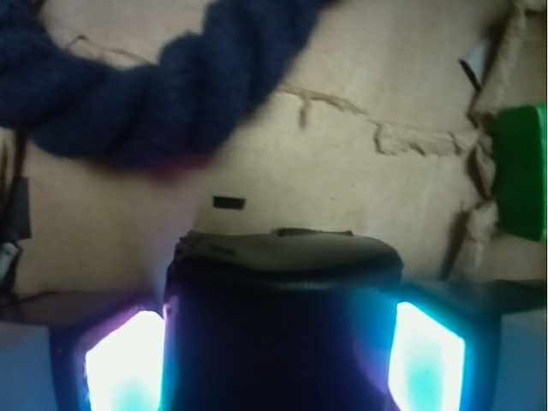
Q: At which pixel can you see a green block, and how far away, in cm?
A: (x=522, y=170), 5.6 cm
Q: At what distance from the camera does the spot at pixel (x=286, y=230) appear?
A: Approx. 6.3 cm.
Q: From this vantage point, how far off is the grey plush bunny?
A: I can't spot any grey plush bunny.
